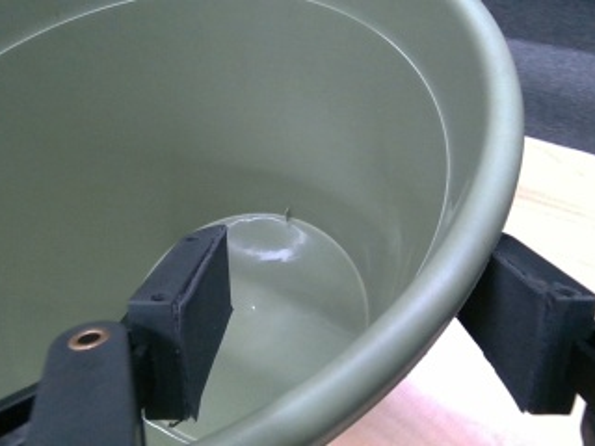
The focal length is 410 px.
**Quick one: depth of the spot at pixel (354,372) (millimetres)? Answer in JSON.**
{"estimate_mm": 60}

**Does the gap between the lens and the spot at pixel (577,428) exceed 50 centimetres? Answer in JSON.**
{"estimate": false}

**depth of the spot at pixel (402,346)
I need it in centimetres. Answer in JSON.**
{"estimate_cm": 6.3}

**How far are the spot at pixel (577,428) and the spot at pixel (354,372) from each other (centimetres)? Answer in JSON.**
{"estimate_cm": 24.3}

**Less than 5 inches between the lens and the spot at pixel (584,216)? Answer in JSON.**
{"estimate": false}

